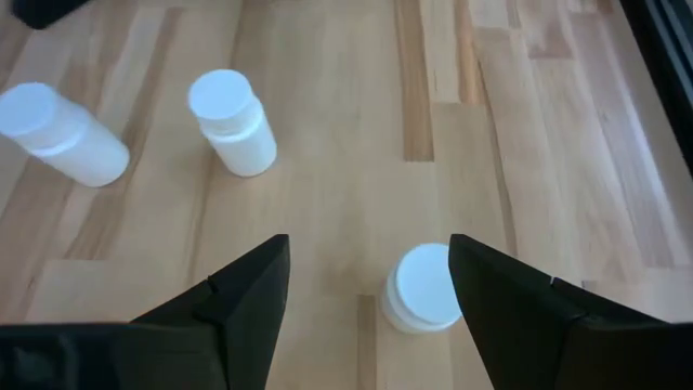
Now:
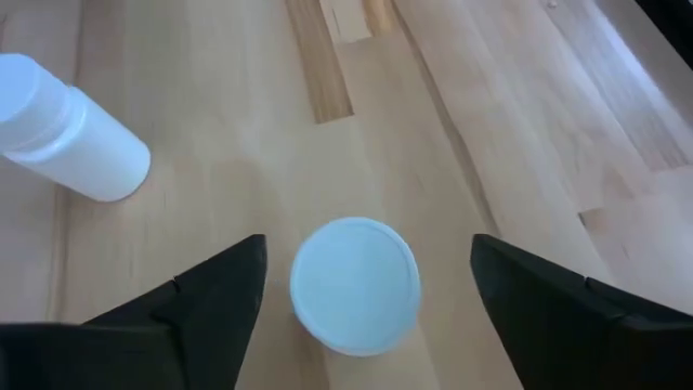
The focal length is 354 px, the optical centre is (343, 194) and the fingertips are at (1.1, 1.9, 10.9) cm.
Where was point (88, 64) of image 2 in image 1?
[239, 64]
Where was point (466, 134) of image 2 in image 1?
[514, 203]
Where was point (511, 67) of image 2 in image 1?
[561, 158]
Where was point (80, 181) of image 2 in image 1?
[235, 160]
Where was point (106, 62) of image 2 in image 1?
[253, 66]
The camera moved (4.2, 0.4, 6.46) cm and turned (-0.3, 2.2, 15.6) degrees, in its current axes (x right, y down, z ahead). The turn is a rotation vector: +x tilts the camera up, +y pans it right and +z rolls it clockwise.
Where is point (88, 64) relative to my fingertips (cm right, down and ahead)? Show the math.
Match in image 1: (239, 64)
Lens distortion: small
Corrected for the turn = (239, 64) rotated by (0.3, -2.2, -15.6) degrees = (192, 95)
Shift in x = 192 - 88 = 104 px
Pixels from centre = 192 - 343 = -151 px
Depth = (focal length * move right - pixels from centre * move ahead) / shift = (354 * 4.2 - (-151) * 6.46) / 104 = (1486.8 - (-975.46)) / 104 = 2462.26 / 104 = 23.7 cm
Right of the camera: about -17.3 cm
Down from the camera: about -8.8 cm
Offset = (right, down, depth) - fingertips = (-17.3, -8.8, 23.7) - (1.1, 1.9, 10.9) = (-18.4, -10.7, 12.8) cm
Would the fingertips close on that exact spot? no
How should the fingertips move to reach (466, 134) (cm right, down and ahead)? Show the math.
Match in image 1: (514, 203)
Lens distortion: small
Corrected for the turn = (514, 203) rotated by (0.3, -2.2, -15.6) degrees = (494, 157)
Shift in x = 494 - 466 = 28 px
Pixels from centre = 494 - 343 = 151 px
Depth = (focal length * move right - pixels from centre * move ahead) / shift = (354 * 4.2 - 151 * 6.46) / 28 = (1486.8 - 975.46) / 28 = 511.34 / 28 = 18.3 cm
Right of the camera = (x - centre x) * depth / focal length = (466 - 343) * 18.3 / 354 = 6.4 cm
Down from the camera = (y - centre y) * depth / focal length = (134 - 194) * 18.3 / 354 = -3.1 cm
Offset = (right, down, depth) - fingertips = (6.4, -3.1, 18.3) - (1.1, 1.9, 10.9) = (5.3, -5.0, 7.4) cm
Would the fingertips close on that exact spot? no
